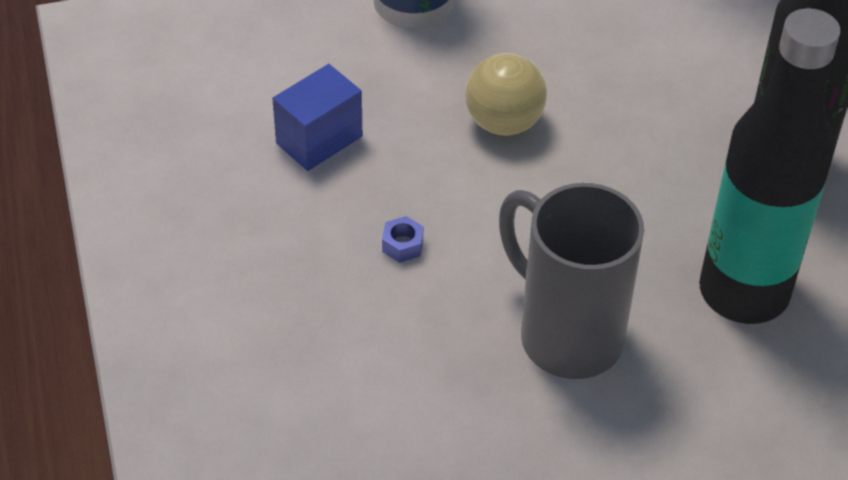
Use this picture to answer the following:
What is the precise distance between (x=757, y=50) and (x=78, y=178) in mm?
498

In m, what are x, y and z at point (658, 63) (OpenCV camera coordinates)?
(0.171, -0.129, 1.234)

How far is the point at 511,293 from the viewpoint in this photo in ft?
3.602

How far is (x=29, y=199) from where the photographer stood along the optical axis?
7.508 ft

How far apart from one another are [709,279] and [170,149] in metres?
0.380

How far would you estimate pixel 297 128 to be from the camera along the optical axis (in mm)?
1139

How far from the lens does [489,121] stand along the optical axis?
1157 millimetres

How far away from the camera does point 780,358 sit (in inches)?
42.03

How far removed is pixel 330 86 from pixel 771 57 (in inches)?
11.58

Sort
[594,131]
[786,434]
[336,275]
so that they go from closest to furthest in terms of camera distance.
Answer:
[786,434], [336,275], [594,131]

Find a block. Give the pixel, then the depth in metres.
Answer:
(318,116), 1.133 metres

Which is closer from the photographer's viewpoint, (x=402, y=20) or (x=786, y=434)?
(x=786, y=434)

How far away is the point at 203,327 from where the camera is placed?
1.077m

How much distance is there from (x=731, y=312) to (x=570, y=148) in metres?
0.176

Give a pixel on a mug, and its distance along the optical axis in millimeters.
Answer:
[568,294], 992 millimeters

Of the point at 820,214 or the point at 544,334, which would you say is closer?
the point at 544,334

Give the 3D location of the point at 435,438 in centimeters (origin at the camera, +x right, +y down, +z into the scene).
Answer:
(0.7, 12.0, 102.7)

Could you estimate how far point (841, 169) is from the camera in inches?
46.07

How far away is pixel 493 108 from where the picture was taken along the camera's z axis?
3.769 feet
